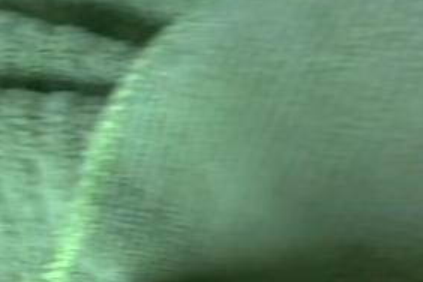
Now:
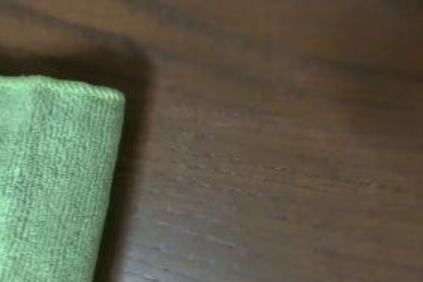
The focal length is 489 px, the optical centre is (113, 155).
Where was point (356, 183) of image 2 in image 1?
out of view
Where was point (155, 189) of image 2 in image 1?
out of view
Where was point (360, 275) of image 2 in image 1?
out of view
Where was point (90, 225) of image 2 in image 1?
out of view
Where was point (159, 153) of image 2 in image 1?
out of view
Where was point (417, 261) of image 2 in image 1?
out of view
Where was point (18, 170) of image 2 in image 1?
out of view
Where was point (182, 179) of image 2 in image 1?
out of view
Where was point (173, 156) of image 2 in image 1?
out of view
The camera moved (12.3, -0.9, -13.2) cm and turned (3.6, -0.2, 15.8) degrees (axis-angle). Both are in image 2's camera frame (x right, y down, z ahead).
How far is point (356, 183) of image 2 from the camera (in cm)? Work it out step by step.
In image 1: out of view, so can't triangulate
Estimated depth ≈ 17.3 cm
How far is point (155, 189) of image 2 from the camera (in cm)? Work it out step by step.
In image 1: out of view, so can't triangulate
Estimated depth ≈ 19.8 cm
